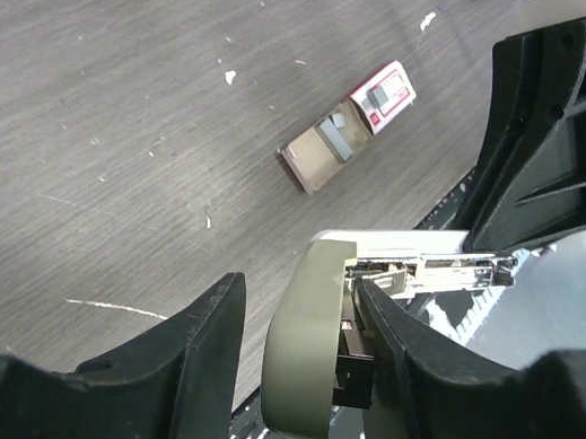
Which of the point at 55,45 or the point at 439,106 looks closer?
the point at 55,45

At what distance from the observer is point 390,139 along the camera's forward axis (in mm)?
400

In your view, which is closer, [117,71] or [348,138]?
[117,71]

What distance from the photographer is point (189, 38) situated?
30.6 cm

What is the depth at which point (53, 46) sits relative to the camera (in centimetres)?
26.1

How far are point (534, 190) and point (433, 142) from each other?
0.222m

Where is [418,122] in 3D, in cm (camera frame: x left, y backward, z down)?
(-12.0, -42.2, -9.2)

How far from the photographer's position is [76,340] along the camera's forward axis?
0.254 m

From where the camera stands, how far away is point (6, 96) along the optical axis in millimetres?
247

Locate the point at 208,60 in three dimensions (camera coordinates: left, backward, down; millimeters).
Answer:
(59, -313, -111)

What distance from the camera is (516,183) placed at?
0.213 m

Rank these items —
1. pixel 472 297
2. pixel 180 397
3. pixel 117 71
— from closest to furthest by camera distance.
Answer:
pixel 180 397 < pixel 117 71 < pixel 472 297

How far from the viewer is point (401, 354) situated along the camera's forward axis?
0.080 m

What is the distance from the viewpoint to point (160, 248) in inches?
11.19

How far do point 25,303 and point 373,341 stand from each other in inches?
8.58

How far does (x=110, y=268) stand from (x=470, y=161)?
1.193ft

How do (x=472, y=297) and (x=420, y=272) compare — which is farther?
(x=472, y=297)

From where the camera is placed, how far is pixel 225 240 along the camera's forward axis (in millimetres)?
308

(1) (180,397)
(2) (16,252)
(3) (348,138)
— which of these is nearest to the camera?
(1) (180,397)

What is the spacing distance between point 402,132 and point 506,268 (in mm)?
221

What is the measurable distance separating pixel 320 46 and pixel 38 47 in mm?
205

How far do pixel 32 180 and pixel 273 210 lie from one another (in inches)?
6.10

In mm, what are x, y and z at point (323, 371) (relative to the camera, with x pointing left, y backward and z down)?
(-7, -95, 33)
